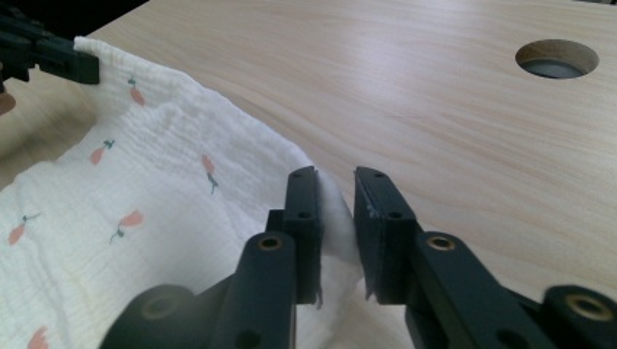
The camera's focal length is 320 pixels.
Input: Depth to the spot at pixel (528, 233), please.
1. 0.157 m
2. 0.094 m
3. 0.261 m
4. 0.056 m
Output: 1
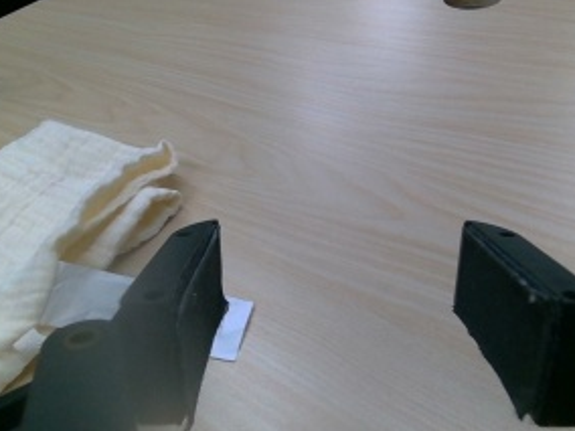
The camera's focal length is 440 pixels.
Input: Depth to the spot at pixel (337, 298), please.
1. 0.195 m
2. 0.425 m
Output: 1
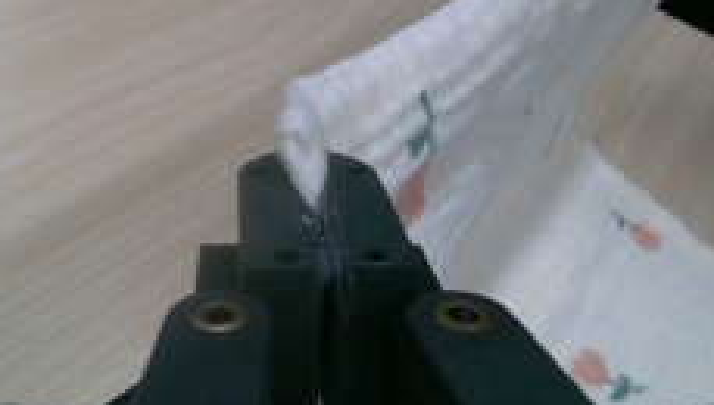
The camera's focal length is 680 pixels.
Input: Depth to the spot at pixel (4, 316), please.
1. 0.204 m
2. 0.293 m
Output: 1
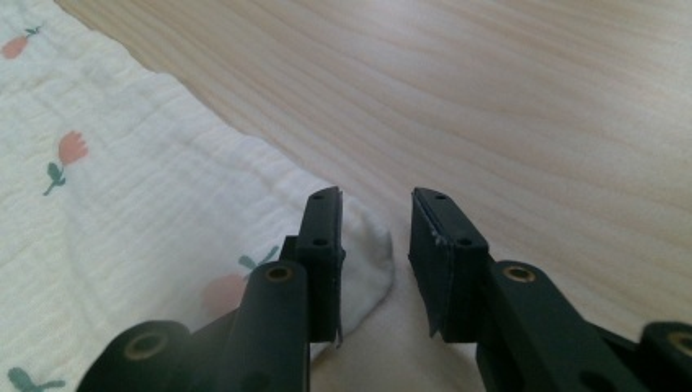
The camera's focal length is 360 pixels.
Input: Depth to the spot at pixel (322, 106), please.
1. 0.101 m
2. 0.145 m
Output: 2
